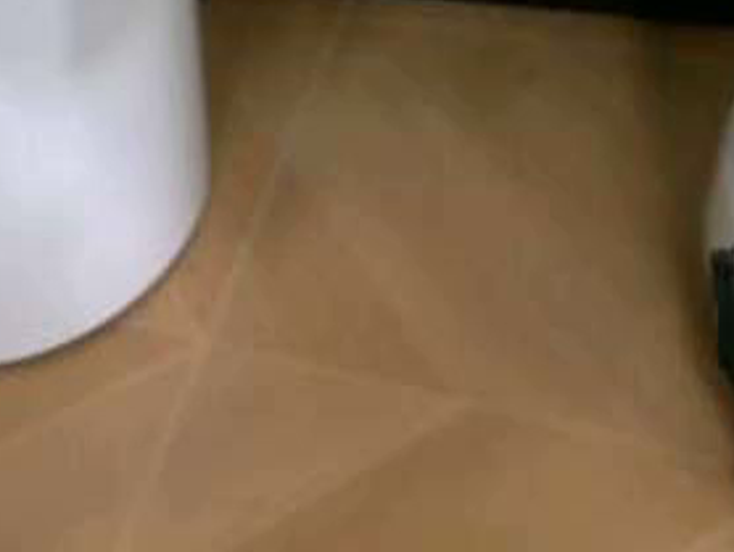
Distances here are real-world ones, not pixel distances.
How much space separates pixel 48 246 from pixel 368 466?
0.831 feet

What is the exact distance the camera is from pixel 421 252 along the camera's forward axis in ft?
2.322

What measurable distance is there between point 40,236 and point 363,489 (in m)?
0.260

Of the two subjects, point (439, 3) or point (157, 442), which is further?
point (439, 3)

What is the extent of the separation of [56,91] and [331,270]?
254mm

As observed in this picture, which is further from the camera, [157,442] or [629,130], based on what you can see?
[629,130]

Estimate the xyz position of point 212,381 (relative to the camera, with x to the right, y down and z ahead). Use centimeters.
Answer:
(-11.7, 5.9, 62.7)

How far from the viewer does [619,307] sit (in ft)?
2.207

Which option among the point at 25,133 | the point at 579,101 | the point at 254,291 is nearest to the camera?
the point at 25,133

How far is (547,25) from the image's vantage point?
2.962 feet

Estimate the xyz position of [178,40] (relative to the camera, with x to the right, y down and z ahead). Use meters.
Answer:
(-0.142, -0.132, 0.623)

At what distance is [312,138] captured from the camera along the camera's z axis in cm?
79.9

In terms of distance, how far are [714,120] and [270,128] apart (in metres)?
0.400

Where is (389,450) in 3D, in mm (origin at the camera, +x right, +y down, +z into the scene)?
(13, 90, 594)

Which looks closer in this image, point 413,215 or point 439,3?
point 413,215

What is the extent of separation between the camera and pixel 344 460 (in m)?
0.588

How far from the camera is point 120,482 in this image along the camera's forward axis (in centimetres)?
57.5

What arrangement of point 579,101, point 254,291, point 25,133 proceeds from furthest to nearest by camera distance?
1. point 579,101
2. point 254,291
3. point 25,133

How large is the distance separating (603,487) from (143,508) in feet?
0.994

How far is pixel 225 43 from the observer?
2.944ft

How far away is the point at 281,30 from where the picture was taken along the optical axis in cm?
91.4

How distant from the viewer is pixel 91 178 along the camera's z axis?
22.81 inches

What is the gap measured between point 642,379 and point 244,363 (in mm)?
285
